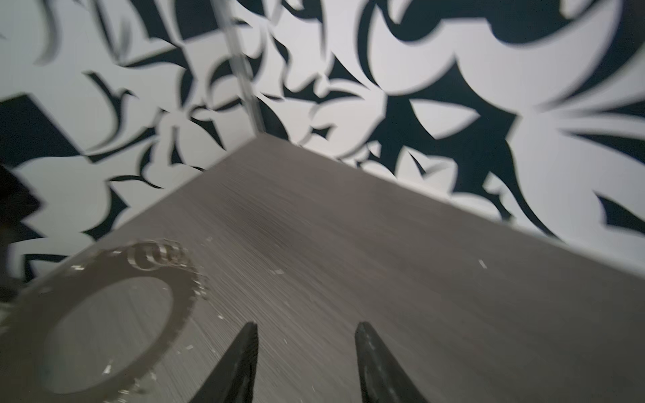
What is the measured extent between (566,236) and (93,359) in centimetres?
82.9

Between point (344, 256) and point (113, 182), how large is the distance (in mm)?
627

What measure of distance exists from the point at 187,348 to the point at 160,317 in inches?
3.35

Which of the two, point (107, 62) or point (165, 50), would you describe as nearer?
point (107, 62)

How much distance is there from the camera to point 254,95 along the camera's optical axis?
78.2cm

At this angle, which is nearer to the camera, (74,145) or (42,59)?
(42,59)

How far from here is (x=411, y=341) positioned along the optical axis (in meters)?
0.320

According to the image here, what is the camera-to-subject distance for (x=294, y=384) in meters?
0.304

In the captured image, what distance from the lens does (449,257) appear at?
39.7 centimetres

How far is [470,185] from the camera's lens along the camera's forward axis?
46.7 cm

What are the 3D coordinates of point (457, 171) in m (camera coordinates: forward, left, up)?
(0.470, -0.311, 0.063)

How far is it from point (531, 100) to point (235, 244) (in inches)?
22.11

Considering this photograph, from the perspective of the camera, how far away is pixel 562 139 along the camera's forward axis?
34.2 centimetres

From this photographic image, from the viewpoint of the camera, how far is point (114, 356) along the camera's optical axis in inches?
14.18

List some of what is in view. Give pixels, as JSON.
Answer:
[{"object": "keyring", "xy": [154, 259]}]

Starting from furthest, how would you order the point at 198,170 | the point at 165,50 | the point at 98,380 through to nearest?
the point at 198,170
the point at 165,50
the point at 98,380

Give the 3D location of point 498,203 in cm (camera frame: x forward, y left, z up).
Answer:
(44.9, -38.0, 0.1)

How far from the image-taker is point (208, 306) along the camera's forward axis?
39.6 centimetres
